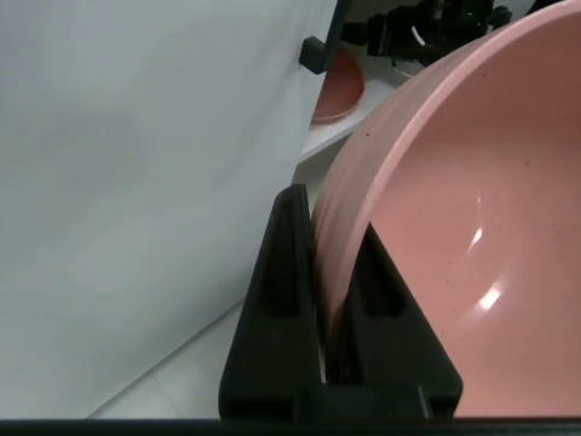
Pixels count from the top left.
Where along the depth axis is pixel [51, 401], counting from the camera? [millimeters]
Approx. 370 millimeters

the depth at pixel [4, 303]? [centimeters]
Approx. 23.5 centimeters

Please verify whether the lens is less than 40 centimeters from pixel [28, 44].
Yes

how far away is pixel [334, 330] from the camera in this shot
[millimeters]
Approx. 82 millimeters

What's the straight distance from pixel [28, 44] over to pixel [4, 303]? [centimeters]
Approx. 16.2 centimeters

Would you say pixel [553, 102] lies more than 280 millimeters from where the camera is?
No

